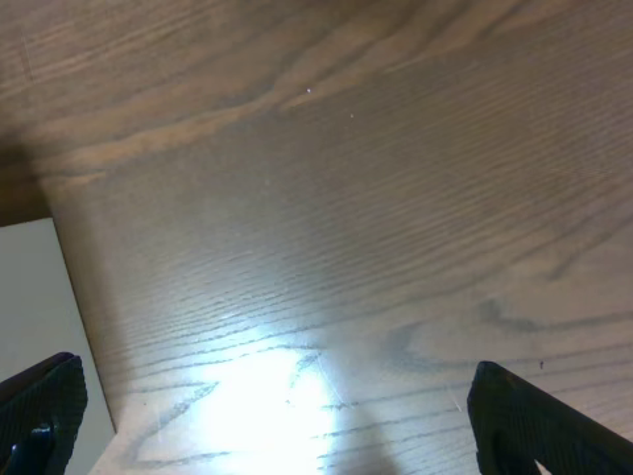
Looking at this photo, what's the depth of the spot at x=143, y=395? [inches]
~13 inches

Looking at this photo, what's the depth of the spot at x=442, y=306? [inches]
~13 inches

Looking at this photo, what's the depth of the spot at x=187, y=446? [inches]
~13 inches

Looking at this photo, what's the depth of the spot at x=392, y=33? [inches]
~12 inches

Looking at this photo, what's the depth of the spot at x=491, y=351? [inches]
~13 inches

Looking at this photo, what's the depth of the spot at x=463, y=56? [inches]
~12 inches

does the spot at x=451, y=90 sit further than 20 inches away from the lens
no

